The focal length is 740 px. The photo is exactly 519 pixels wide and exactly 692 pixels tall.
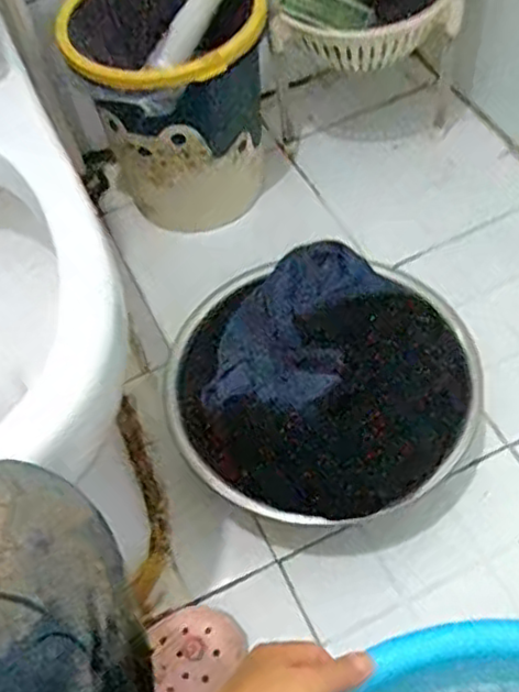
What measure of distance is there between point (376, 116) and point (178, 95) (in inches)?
16.94

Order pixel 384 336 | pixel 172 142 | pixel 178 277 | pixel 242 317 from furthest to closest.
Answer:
pixel 178 277, pixel 172 142, pixel 242 317, pixel 384 336

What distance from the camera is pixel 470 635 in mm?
462

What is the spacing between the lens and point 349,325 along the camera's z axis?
740mm

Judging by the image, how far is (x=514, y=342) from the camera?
3.089 ft

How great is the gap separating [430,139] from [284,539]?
67.5 centimetres

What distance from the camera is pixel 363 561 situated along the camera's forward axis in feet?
2.597

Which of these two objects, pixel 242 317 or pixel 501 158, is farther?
pixel 501 158

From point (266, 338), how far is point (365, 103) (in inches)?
23.12

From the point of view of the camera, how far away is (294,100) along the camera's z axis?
118.5 centimetres

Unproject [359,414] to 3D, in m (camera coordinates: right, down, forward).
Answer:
(0.099, 0.068, 0.733)

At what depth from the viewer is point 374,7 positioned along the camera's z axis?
1.037 metres

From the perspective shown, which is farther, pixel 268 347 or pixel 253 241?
pixel 253 241

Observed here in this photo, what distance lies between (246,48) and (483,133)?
1.386ft

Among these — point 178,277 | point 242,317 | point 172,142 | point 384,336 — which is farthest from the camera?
point 178,277

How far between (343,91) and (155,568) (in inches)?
31.30

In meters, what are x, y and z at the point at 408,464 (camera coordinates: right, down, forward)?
(0.150, 0.119, 0.738)

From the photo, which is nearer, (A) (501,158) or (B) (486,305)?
(B) (486,305)

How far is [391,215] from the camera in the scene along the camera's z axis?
43.37 inches

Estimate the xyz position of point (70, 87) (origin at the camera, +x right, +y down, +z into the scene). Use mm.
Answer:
(-263, -360, 1061)

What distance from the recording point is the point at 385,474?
736 mm

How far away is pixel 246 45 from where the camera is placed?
0.887 m

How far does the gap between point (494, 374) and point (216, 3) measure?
590mm
